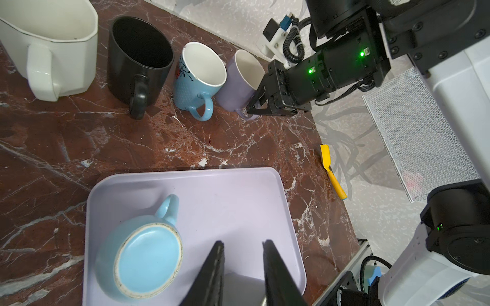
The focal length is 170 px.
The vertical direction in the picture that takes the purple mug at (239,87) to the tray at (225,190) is down.
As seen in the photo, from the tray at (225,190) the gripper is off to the right.
